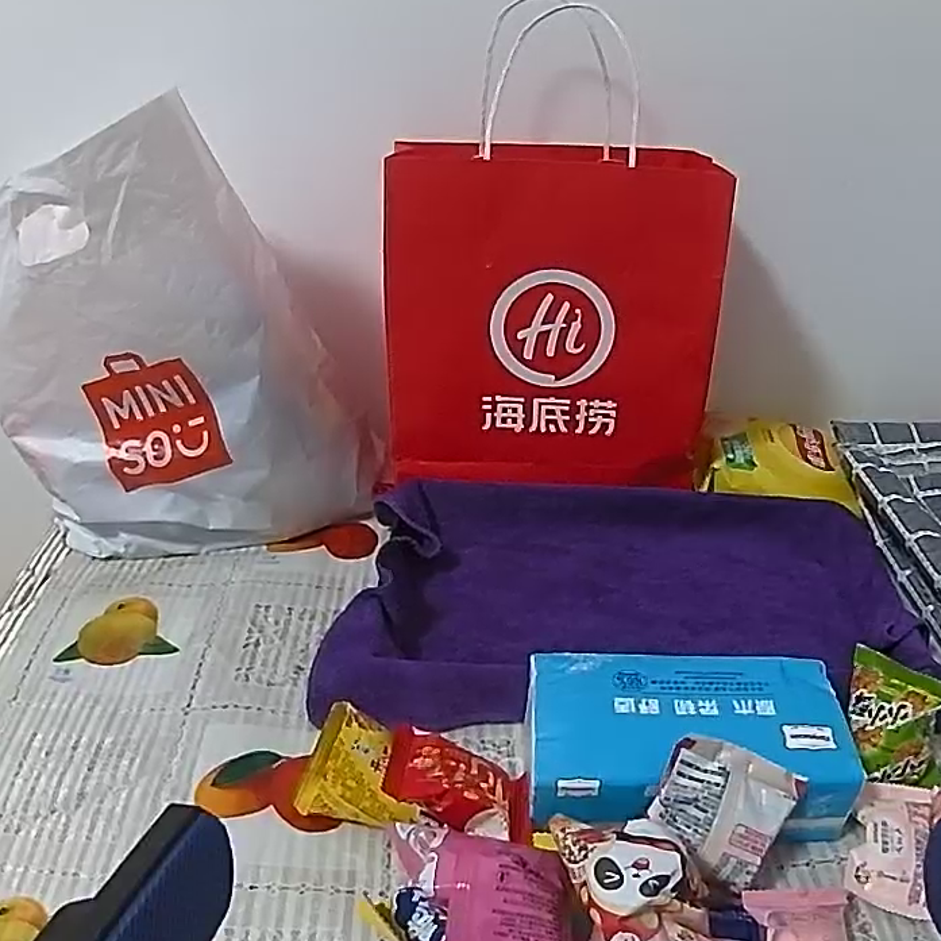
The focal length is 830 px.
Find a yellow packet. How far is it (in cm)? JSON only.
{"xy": [342, 781], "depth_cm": 36.8}
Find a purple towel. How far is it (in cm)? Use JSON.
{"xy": [485, 573], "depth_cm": 56.6}
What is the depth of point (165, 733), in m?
0.419
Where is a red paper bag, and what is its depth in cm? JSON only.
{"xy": [552, 281], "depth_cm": 52.7}
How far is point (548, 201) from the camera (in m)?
0.493
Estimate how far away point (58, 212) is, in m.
0.373
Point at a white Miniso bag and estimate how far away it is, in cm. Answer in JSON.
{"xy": [155, 366], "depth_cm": 47.0}
